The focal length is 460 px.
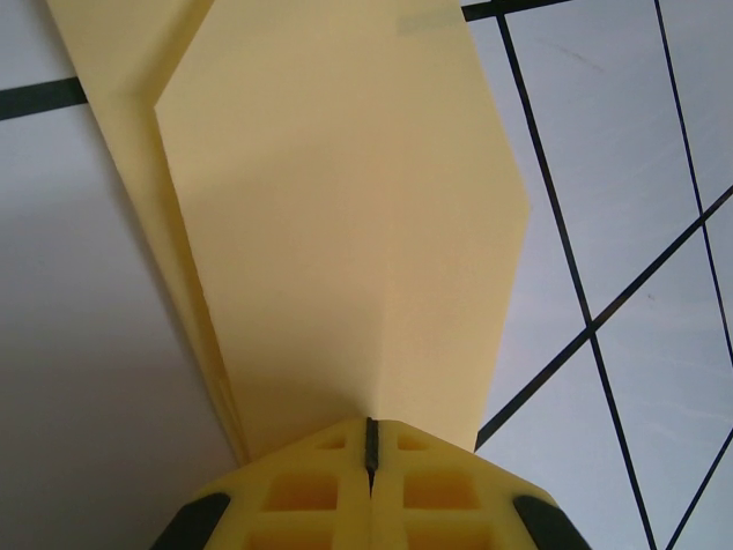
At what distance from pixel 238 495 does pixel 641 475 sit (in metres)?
0.159

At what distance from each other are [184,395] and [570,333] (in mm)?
113

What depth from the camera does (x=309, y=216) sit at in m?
0.088

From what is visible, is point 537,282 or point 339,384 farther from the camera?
point 537,282

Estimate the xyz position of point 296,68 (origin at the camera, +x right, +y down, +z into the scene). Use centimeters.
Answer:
(-1.3, -3.9, 8.7)

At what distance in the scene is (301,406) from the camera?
0.287 feet

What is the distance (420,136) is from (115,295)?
0.232ft

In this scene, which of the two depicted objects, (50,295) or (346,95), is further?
(346,95)

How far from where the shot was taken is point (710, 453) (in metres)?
0.197

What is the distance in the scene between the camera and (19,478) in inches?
2.52

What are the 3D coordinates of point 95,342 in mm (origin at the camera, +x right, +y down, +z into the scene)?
(-42, 10, 70)

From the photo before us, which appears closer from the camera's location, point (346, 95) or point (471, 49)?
point (346, 95)

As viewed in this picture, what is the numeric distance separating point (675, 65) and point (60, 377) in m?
0.233

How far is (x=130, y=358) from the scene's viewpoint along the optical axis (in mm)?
72

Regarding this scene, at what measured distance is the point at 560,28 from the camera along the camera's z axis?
0.464 feet

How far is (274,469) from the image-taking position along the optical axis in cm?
7.1

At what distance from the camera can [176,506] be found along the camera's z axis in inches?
2.98
